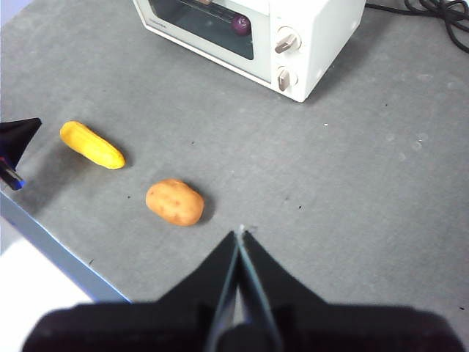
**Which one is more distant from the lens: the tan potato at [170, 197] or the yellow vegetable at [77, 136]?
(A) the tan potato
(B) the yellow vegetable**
(B)

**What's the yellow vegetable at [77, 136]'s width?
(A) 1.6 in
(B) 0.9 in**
(A)

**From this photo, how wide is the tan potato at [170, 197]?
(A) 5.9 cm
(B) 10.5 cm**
(A)

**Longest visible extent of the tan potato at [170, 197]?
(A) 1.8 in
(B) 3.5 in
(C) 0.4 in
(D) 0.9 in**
(B)

